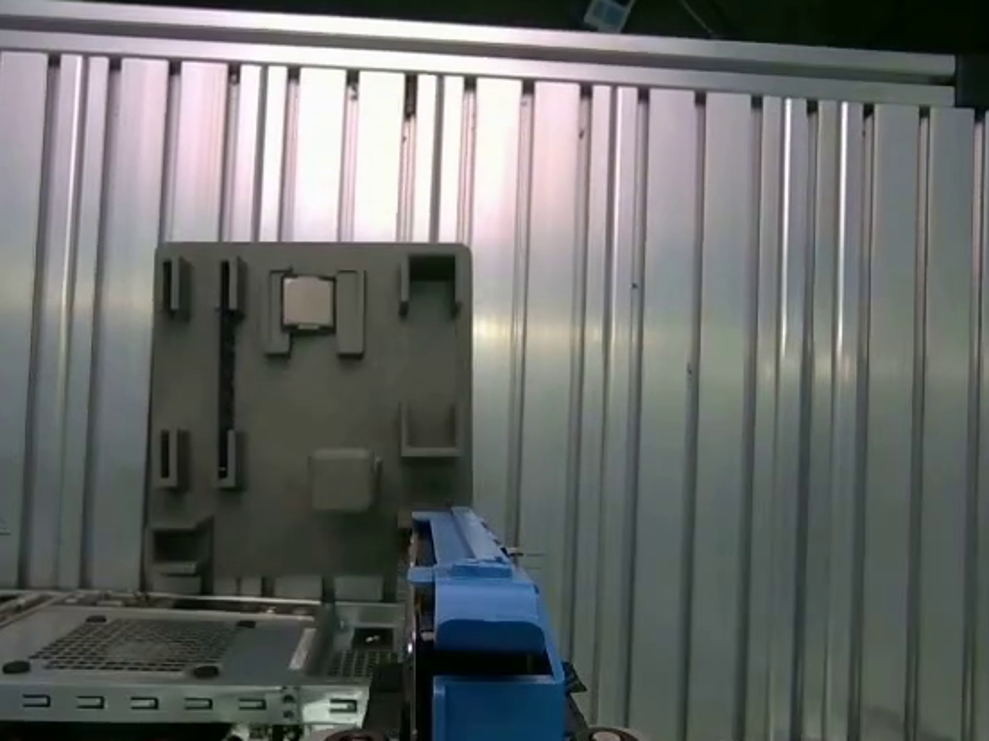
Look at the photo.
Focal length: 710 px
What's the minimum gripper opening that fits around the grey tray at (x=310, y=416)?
About 20.8cm across.

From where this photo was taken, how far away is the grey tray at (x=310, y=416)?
Estimated at 46.3cm.

